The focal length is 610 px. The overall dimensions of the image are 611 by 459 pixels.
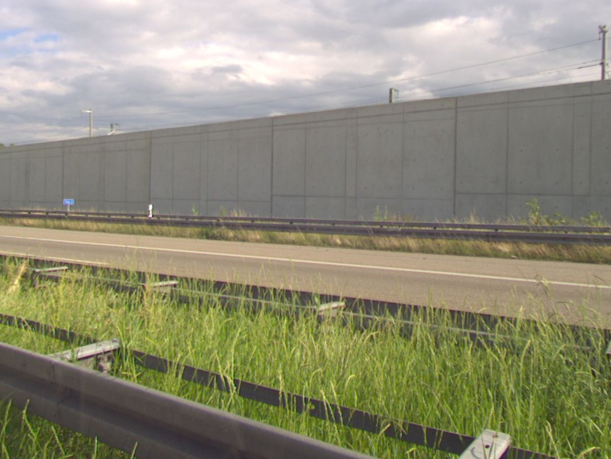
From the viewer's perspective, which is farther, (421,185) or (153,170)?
(153,170)

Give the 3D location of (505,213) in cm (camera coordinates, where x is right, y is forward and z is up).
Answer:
(784, 2447, 63)

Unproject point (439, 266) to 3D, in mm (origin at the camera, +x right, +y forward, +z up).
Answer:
(3212, 15035, -858)

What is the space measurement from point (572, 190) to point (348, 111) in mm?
10378

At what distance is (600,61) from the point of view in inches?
1614

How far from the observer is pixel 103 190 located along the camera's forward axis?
40567mm

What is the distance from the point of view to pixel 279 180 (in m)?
31.2

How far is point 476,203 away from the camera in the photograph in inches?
990

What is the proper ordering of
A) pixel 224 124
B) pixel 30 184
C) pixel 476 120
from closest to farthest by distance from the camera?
pixel 476 120 < pixel 224 124 < pixel 30 184

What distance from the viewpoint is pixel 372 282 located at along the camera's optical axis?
1196 cm

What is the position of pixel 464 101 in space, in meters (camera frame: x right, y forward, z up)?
(6.51, 25.26, 5.14)

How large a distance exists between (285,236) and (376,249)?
4.38 metres

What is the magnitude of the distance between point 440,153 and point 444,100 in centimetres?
218

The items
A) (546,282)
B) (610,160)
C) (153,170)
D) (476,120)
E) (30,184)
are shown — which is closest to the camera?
(546,282)

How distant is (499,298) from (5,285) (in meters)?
7.37

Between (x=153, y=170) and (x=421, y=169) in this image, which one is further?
(x=153, y=170)

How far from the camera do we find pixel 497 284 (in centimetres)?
1205

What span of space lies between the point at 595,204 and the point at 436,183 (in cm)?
618

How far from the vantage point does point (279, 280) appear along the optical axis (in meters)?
12.1

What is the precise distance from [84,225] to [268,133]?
1061 cm

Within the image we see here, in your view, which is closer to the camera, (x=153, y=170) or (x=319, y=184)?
(x=319, y=184)

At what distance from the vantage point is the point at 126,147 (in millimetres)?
39033

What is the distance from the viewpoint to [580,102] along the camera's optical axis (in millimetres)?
22622
